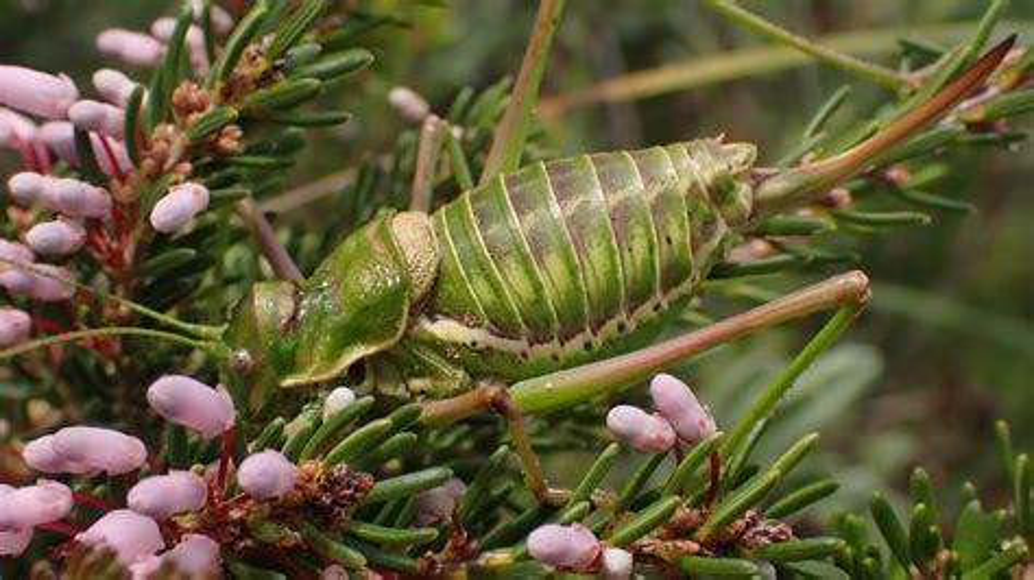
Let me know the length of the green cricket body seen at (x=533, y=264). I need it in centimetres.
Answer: about 4.7 cm
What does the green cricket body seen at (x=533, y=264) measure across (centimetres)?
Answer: about 1.1 cm
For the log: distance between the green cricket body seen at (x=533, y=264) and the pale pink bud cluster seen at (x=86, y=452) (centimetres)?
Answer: about 3.0 cm
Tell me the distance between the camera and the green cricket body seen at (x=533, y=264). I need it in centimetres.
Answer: about 12.6 cm
